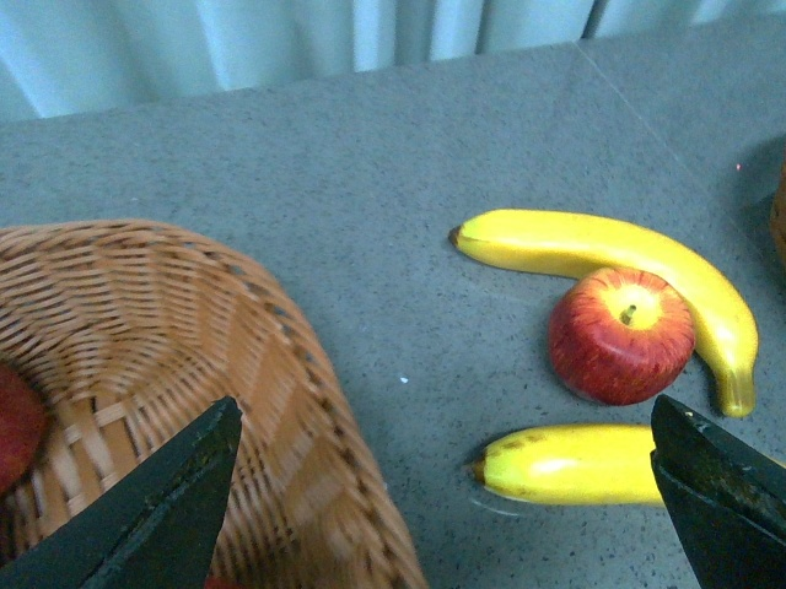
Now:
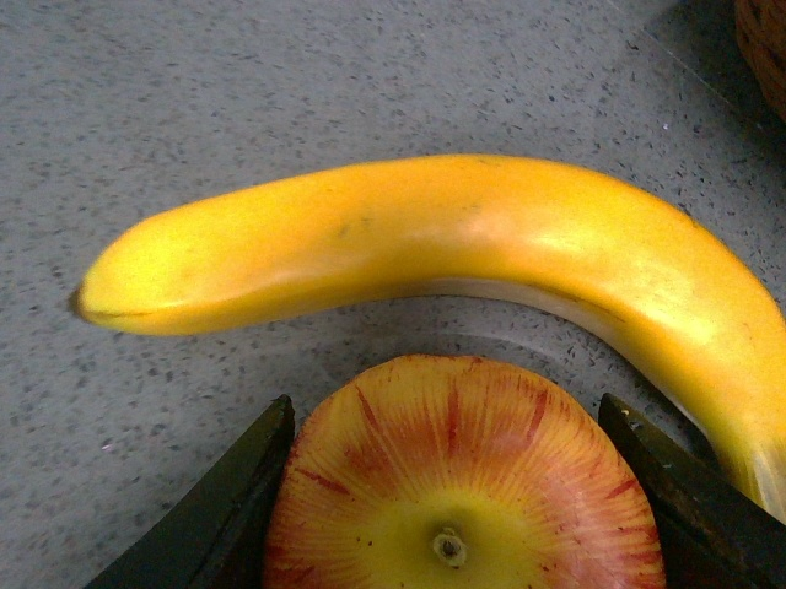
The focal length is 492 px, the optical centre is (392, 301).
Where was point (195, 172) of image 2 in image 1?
[493, 205]
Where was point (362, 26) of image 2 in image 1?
[580, 168]
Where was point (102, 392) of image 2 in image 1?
[440, 275]
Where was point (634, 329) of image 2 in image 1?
[688, 306]
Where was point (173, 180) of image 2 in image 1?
[483, 205]
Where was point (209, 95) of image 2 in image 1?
[503, 176]
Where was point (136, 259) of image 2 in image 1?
[492, 221]
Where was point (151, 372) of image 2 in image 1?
[462, 275]
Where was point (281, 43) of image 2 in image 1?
[540, 165]
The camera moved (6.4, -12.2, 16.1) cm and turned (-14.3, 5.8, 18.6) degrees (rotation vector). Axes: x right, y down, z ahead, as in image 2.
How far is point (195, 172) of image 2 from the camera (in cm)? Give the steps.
Match in image 1: (493, 205)
Lens distortion: small
Corrected for the turn = (493, 205) rotated by (14.3, -5.8, -18.6) degrees = (390, 50)
Parallax in x = 390 - 195 = 195 px
Pixels from centre = 390 - 392 = -2 px
Depth = (focal length × move right - pixels from centre × move ahead) / parallax = (492 × 6.4 - (-2) × 16.1) / 195 = (3148.8 - (-32.2)) / 195 = 3181 / 195 = 16.3 cm
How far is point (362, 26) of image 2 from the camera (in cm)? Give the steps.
Match in image 1: (580, 168)
Lens distortion: small
Corrected for the turn = (580, 168) rotated by (14.3, -5.8, -18.6) degrees = (467, -21)
Parallax in x = 467 - 362 = 105 px
Pixels from centre = 467 - 392 = 75 px
Depth = (focal length × move right - pixels from centre × move ahead) / parallax = (492 × 6.4 - 75 × 16.1) / 105 = (3148.8 - 1207.5) / 105 = 1941.3 / 105 = 18.5 cm
